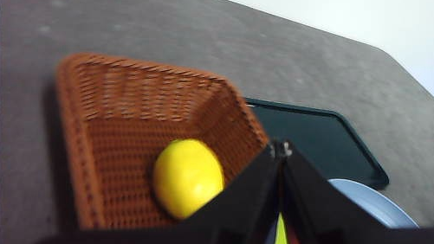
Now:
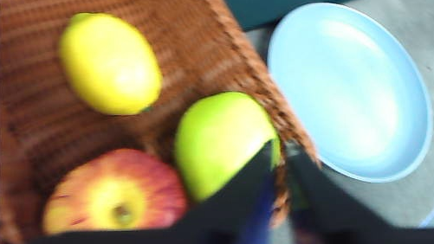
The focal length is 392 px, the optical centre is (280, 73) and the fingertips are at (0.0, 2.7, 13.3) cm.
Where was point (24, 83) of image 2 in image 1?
[121, 187]
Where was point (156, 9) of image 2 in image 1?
[220, 157]
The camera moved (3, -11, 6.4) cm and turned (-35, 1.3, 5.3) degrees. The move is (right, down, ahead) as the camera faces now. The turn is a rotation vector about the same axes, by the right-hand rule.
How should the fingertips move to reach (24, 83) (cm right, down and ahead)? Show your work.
Match in image 1: (121, 187)
Lens distortion: small
With the camera's turn undone = (121, 187) rotated by (35, -1.3, -5.3) degrees = (110, -45)
Parallax in y = -45 - 83 = -128 px
Pixels from centre = -45 - 73 = -118 px
Depth = (focal length * move down - pixels from centre * move ahead) / parallax = (392 * (-11) - (-118) * 6.4) / (-128) = (-4312 - (-755.2)) / (-128) = -3556.8 / (-128) = 27.8 cm
Right of the camera ≈ -18.0 cm
Down from the camera ≈ 0.7 cm
Offset = (right, down, depth) - fingertips = (-18.0, 0.7, 27.8) - (0.0, 2.7, 13.3) = (-18.0, -2.0, 14.5) cm
Between the fingers? no
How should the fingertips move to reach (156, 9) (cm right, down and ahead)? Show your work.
Match in image 1: (220, 157)
Lens distortion: small
With the camera's turn undone = (220, 157) rotated by (35, -1.3, -5.3) degrees = (204, -86)
Parallax in y = -86 - 9 = -95 px
Pixels from centre = -86 - 73 = -159 px
Depth = (focal length * move down - pixels from centre * move ahead) / parallax = (392 * (-11) - (-159) * 6.4) / (-95) = (-4312 - (-1017.6)) / (-95) = -3294.4 / (-95) = 34.7 cm
Right of the camera = (x - centre x) * depth / focal length = (156 - 280) * 34.7 / 392 = -11.0 cm
Down from the camera = (y - centre y) * depth / focal length = (9 - 73) * 34.7 / 392 = -5.7 cm
Offset = (right, down, depth) - fingertips = (-11.0, -5.7, 34.7) - (0.0, 2.7, 13.3) = (-11.0, -8.4, 21.4) cm
Between the fingers? no
